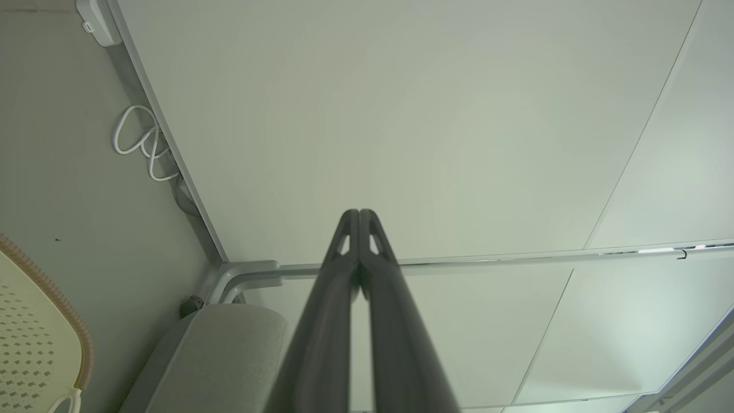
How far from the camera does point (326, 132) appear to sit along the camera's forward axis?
682 millimetres

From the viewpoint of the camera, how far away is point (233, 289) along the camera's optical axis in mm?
931

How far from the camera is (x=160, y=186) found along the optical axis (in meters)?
0.735

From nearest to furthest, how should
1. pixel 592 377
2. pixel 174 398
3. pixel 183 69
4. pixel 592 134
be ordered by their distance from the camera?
pixel 174 398 → pixel 183 69 → pixel 592 134 → pixel 592 377

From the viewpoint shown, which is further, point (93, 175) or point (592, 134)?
point (592, 134)

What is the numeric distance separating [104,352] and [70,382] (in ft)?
0.822

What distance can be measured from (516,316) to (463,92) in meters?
0.885

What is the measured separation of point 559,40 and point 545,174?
32.8 centimetres

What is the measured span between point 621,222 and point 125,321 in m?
1.361

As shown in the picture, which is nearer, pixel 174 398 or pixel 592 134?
pixel 174 398

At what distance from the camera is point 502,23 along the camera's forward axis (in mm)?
558

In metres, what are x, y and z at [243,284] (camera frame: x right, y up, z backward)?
(-0.418, -0.298, -0.954)

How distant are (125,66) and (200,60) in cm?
21.8

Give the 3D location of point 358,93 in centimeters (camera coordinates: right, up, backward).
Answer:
(-1.8, 23.6, -63.3)

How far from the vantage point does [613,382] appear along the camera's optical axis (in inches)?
53.78

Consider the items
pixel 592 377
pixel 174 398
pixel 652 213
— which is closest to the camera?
pixel 174 398

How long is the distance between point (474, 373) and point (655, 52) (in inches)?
52.86

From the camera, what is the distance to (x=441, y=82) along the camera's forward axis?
2.040 feet

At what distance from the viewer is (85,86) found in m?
0.532

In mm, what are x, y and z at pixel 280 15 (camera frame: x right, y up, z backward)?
(-169, 362, -546)

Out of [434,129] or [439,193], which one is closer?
[434,129]

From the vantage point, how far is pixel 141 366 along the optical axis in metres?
0.622

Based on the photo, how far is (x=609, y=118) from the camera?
660 mm
